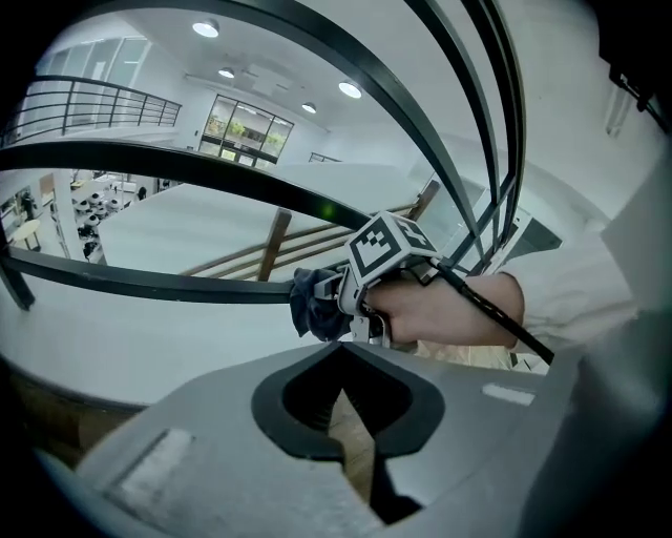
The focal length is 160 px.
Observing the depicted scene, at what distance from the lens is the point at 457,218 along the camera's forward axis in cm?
346.0

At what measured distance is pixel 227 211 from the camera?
4.391ft

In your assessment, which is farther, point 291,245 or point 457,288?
point 291,245

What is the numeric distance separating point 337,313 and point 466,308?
177 millimetres

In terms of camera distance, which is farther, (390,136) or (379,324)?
(390,136)

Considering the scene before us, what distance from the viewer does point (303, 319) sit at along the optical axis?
0.910ft

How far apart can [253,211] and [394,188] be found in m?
1.83

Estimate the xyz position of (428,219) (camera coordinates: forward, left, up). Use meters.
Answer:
(4.064, -2.502, 1.344)

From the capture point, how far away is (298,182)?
1.48 metres

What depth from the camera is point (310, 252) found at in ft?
6.89

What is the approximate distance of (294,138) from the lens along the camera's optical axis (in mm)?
5656

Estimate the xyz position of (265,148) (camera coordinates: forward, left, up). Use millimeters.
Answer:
(5542, 3246, 5085)

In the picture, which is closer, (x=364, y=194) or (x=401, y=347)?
(x=401, y=347)

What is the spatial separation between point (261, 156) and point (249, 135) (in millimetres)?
1054

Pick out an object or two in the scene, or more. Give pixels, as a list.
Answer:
- rail (159, 281)

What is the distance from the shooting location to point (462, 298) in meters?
0.12

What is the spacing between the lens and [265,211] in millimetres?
1527

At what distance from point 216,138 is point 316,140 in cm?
424.8
